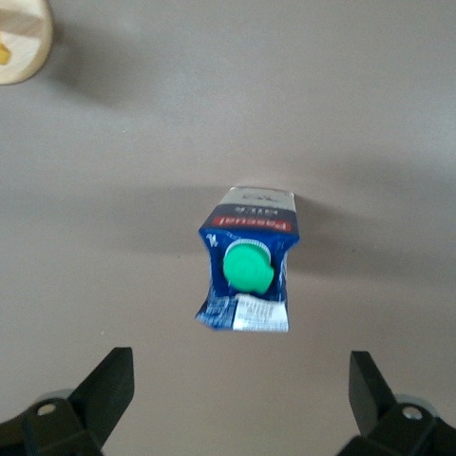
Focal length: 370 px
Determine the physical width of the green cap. 0.033 m.
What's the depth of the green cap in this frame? 0.242 m.
